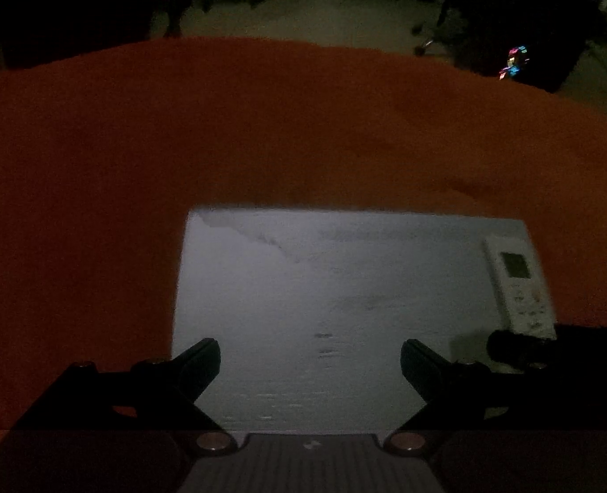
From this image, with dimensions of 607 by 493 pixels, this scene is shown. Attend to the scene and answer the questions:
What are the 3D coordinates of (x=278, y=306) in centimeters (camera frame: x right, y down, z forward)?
(-1.9, 4.6, 25.3)

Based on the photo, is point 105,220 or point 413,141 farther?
point 413,141

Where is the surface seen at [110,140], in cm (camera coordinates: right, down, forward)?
(-25.7, -14.5, 37.5)

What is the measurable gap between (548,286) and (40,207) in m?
0.626

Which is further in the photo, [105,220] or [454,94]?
[454,94]

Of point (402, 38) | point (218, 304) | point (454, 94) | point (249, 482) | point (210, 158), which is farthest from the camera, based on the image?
point (402, 38)

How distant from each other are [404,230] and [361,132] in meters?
0.178

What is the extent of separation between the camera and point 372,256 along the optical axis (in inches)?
11.13

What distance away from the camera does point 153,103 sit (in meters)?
0.419

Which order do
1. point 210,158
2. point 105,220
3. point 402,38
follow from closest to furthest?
point 105,220, point 210,158, point 402,38

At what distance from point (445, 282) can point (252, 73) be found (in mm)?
417

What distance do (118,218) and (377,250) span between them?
0.874 ft

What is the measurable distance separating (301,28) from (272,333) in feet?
6.221

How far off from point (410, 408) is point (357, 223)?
16.6 cm

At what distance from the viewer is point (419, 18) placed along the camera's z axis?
186.9 cm

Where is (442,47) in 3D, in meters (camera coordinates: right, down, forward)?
(0.782, -1.162, 1.544)

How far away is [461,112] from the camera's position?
1.548ft

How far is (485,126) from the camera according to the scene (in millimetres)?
460

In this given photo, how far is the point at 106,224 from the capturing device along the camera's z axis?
1.018 ft

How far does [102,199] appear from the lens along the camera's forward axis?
326 millimetres

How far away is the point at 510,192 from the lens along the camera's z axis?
15.34 inches

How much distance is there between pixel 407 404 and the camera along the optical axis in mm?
221

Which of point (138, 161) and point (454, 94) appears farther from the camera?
point (454, 94)
